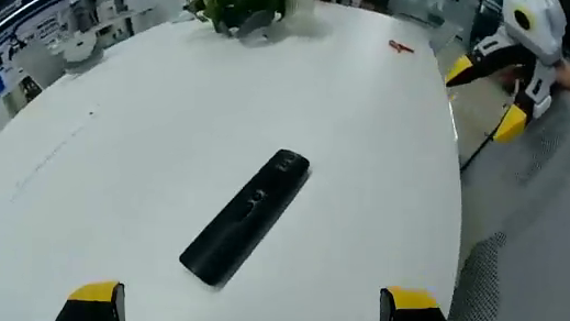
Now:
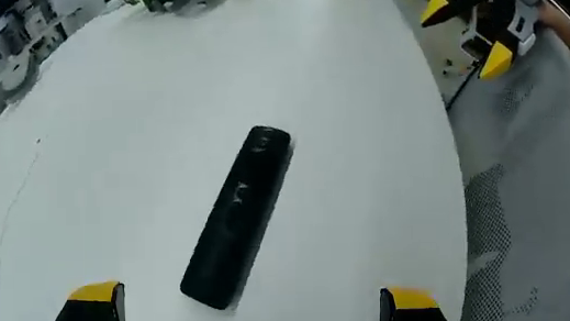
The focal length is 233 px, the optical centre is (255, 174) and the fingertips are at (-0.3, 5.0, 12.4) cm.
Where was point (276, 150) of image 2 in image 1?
[295, 171]
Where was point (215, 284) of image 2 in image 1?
[212, 263]
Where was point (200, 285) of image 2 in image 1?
[198, 261]
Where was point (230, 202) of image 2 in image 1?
[244, 202]
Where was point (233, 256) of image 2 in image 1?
[234, 245]
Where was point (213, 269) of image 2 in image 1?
[214, 251]
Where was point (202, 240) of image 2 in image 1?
[211, 226]
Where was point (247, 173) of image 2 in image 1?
[266, 183]
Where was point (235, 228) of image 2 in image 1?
[243, 223]
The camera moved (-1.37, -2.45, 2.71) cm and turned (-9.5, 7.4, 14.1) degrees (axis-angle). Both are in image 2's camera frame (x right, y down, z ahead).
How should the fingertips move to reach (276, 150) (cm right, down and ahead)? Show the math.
In image 1: (295, 171)
Lens distortion: small
With the camera's turn undone = (295, 171) rotated by (9.5, -7.4, -14.1) degrees = (259, 126)
Disparity in y = 126 − 150 = -24 px
Pixels from centre = 126 − 174 = -48 px
Depth = (focal length × move down − pixels from centre × move ahead) ÷ disparity = (233 × (-2.45) − (-48) × 2.71) ÷ (-24) = (-570.85 − (-130.08)) ÷ (-24) = -440.77 ÷ (-24) = 18.4 cm
Right of the camera = (x − centre x) × depth ÷ focal length = (276 − 255) × 18.4 ÷ 233 = 1.7 cm
Down from the camera = (y − centre y) × depth ÷ focal length = (150 − 174) × 18.4 ÷ 233 = -1.9 cm
Offset = (right, down, depth) − fingertips = (1.7, -1.9, 18.4) − (-0.3, 5.0, 12.4) = (2.0, -6.9, 6.0) cm
Would closing now pinch that exact spot? no
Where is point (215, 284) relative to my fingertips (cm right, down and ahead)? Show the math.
In image 1: (212, 263)
Lens distortion: small
With the camera's turn undone = (212, 263) rotated by (9.5, -7.4, -14.1) degrees = (201, 234)
Disparity in y = 234 − 284 = -50 px
Pixels from centre = 234 − 174 = 60 px
Depth = (focal length × move down − pixels from centre × move ahead) ÷ disparity = (233 × (-2.45) − 60 × 2.71) ÷ (-50) = (-570.85 − 162.6) ÷ (-50) = -733.45 ÷ (-50) = 14.7 cm
Right of the camera ≈ -2.8 cm
Down from the camera ≈ 7.6 cm
Offset = (right, down, depth) − fingertips = (-2.8, 7.6, 14.7) − (-0.3, 5.0, 12.4) = (-2.5, 2.6, 2.3) cm
Would closing now pinch that exact spot? no
